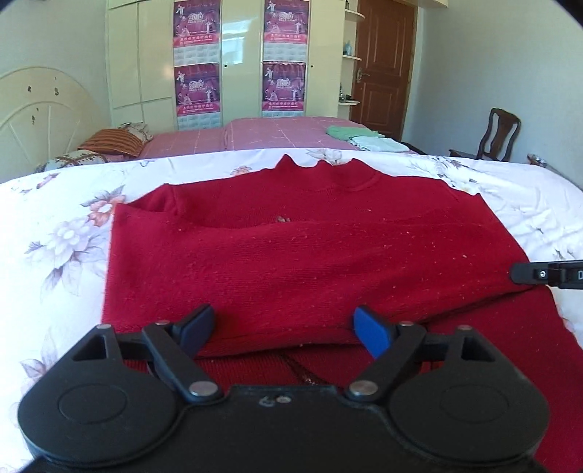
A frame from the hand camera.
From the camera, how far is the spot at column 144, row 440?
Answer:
Around 3.9 centimeters.
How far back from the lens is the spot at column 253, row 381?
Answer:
Around 13.2 centimeters.
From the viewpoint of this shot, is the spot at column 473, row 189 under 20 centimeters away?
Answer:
No.
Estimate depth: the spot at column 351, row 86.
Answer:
Around 254.6 centimeters.
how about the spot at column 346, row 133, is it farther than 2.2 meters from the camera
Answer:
No.
